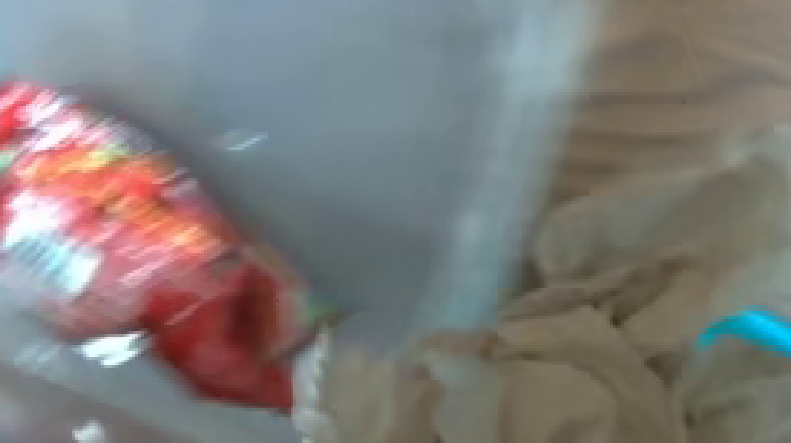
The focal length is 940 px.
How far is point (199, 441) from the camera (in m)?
0.331
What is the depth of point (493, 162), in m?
0.285
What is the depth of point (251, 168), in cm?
30.4
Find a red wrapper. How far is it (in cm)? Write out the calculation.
Pixel: (113, 245)
Edge pixels: (103, 334), (177, 162)
Apparent span = √((177 − 103)² + (334 − 162)²) = 187 px
True span ≈ 6.1 cm
Distance from the camera = focal length × true span ÷ apparent span = 940 × 6.1 ÷ 187 = 30.7 cm
